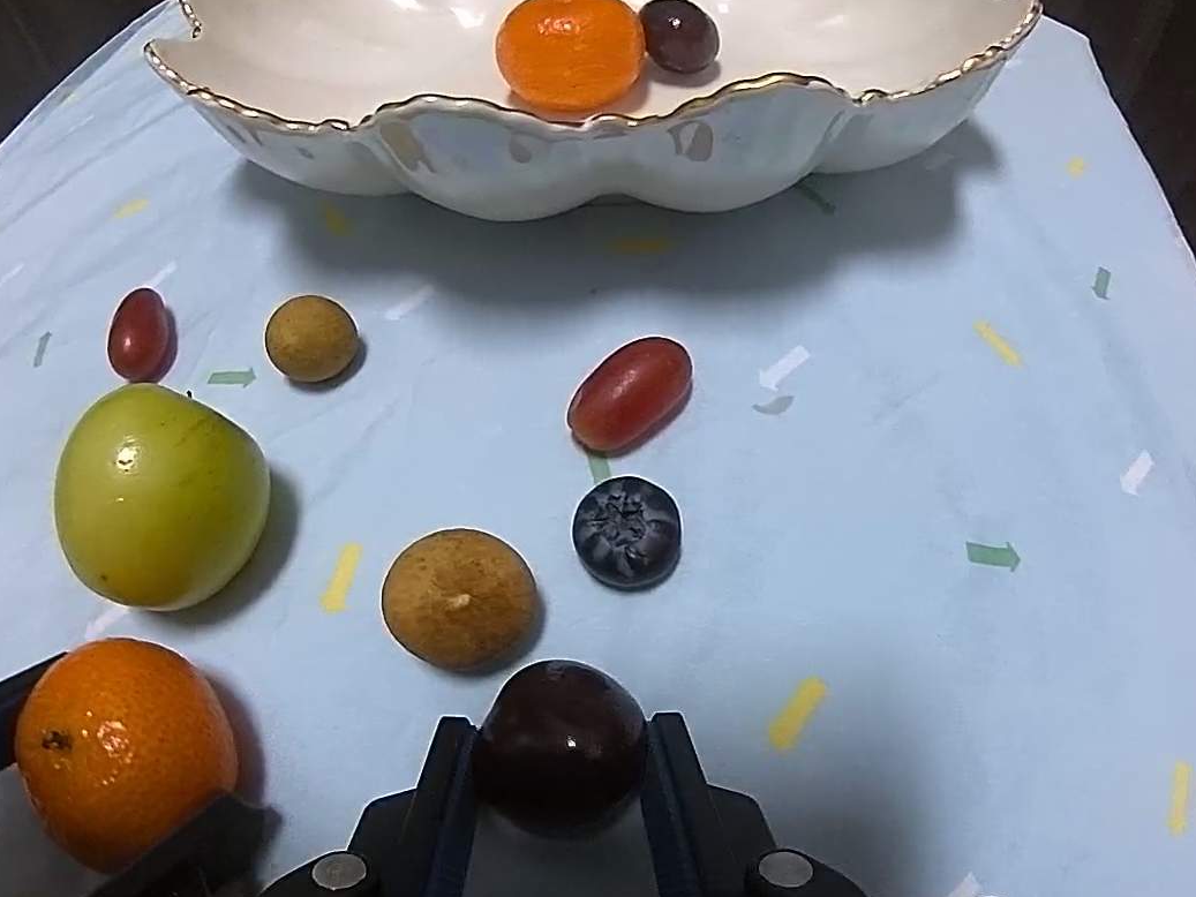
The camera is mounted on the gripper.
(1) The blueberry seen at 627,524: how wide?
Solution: Probably around 2.1 centimeters.
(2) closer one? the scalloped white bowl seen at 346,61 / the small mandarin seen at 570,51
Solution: It's the small mandarin.
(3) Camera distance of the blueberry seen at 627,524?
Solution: About 13.5 centimeters from the camera.
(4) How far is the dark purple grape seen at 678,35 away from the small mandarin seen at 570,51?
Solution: Approximately 4.2 centimeters.
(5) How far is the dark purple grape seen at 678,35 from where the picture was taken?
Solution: Around 18.3 centimeters.
